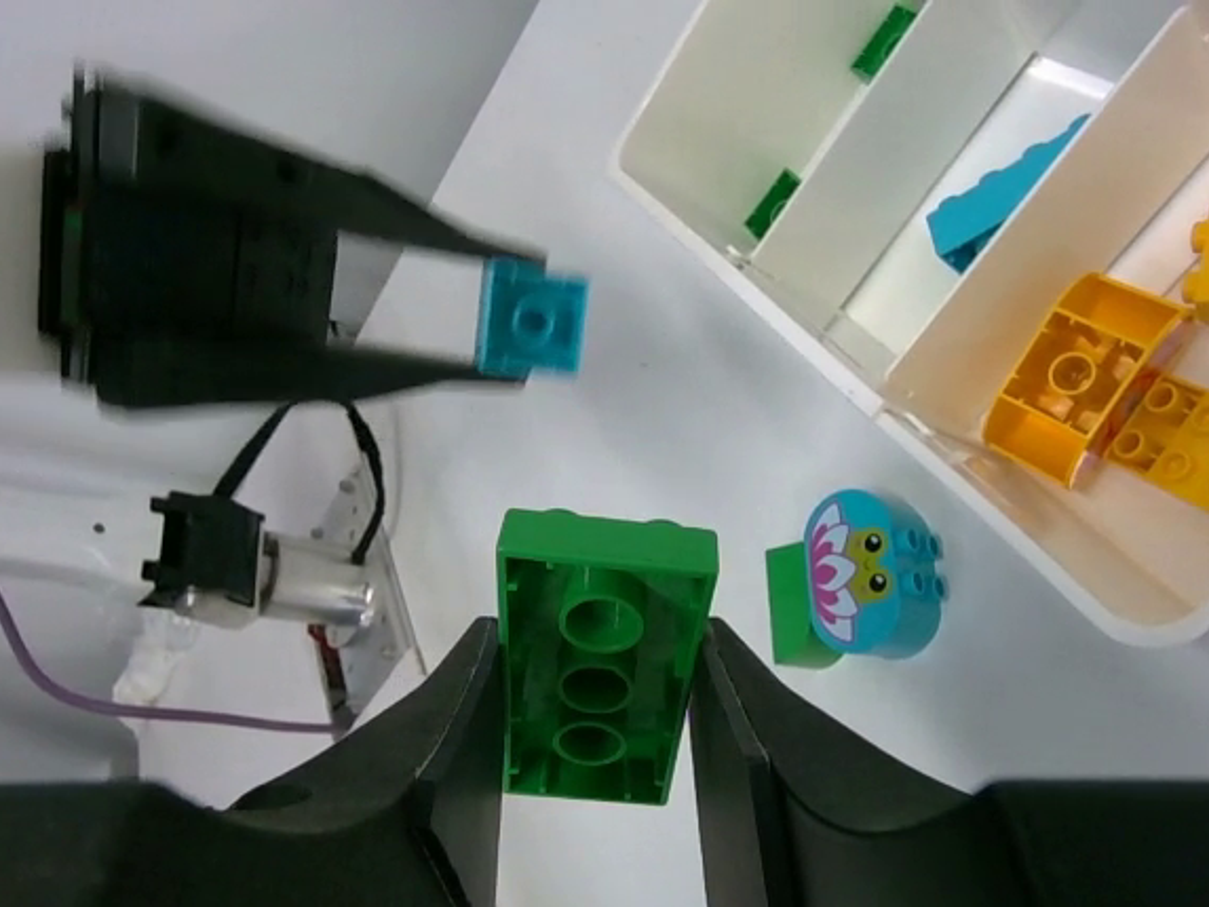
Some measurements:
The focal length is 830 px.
(1) Viewed from the camera, which direction does the cyan-blue lego located at x=532, y=311 move if it trades places with the green brick located at x=796, y=644: left or right? Answer in JSON.
Solution: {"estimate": "right"}
(2) Coming at the green brick located at x=796, y=644 from the side opposite the green lego located at x=604, y=600: is that the right or left in the camera image? Answer in JSON.
Solution: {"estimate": "right"}
(3) If a horizontal line sweeps up the photo from its bottom edge, which would it touch first, the cyan-blue lego located at x=532, y=311 or the green lego located at x=604, y=600? Answer in JSON.
Solution: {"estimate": "the green lego"}
(4) At a constant speed, which of the green brick located at x=796, y=644 or the green lego located at x=604, y=600 would the camera reach sooner if heading straight for it? Answer in JSON.
Solution: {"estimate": "the green lego"}
